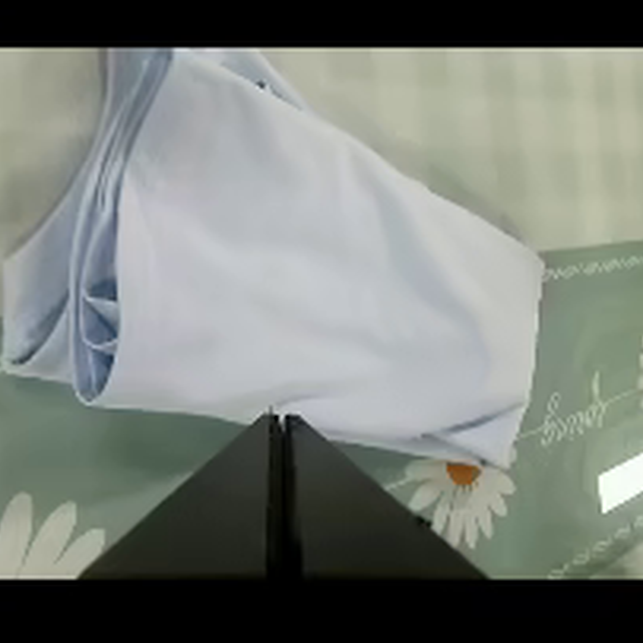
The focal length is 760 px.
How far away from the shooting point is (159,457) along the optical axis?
358 millimetres

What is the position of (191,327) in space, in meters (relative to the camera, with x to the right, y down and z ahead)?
(-0.063, 0.003, 0.368)

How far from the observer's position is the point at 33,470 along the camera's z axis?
318 mm

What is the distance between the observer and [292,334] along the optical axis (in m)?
0.411

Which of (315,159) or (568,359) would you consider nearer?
(315,159)

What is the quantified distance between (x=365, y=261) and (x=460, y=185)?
0.109 m

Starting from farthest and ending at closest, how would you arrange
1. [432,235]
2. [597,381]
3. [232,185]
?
[597,381]
[432,235]
[232,185]

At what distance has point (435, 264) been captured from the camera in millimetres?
495

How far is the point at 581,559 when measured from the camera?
1.944 ft

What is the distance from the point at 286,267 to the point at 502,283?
19.6 cm

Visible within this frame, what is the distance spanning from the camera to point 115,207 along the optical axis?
35.0 cm

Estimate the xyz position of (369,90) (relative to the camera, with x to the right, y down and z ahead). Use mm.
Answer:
(29, -141, 464)

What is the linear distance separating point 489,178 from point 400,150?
0.298 ft

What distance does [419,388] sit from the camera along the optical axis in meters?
0.479

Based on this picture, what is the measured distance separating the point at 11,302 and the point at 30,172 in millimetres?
57

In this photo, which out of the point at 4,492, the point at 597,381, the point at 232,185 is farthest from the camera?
the point at 597,381

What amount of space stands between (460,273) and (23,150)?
29.4 centimetres

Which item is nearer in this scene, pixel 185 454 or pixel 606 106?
pixel 185 454

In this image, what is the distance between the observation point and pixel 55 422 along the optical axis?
0.325 meters

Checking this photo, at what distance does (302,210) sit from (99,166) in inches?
4.76

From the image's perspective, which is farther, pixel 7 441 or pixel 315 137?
pixel 315 137

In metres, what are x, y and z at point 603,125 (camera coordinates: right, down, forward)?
(0.237, -0.165, 0.649)

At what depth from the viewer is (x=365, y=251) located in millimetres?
453
